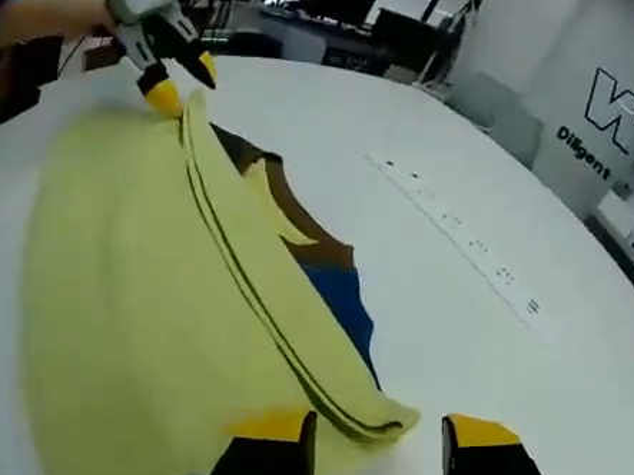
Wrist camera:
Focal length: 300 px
Prompt: Find the distance between the surface at (235, 86) and the garment at (126, 292). Round it.
Response: ~39 cm

Prompt: Identify the one closer to the camera: the surface at (113, 299) or the surface at (488, 355).
Response: the surface at (113, 299)

Prompt: What distance separates the surface at (405, 133) from the camera? Round it.
Response: ~47 cm

Prompt: How far into the scene is the garment at (126, 292), counting from the camera? Round it.
Response: ~14 cm

Prompt: Looking at this photo, what's the depth of the surface at (432, 252)? Round it.
Response: ~25 cm

Prompt: The surface at (488, 355) is how far from the surface at (432, 252)? Round it.
Response: ~10 cm

Prompt: What's the distance to the surface at (235, 86) from the camera position? Round it.
Response: ~42 cm

Prompt: What distance separates the surface at (202, 417) from the camera? Round it.
Response: ~11 cm

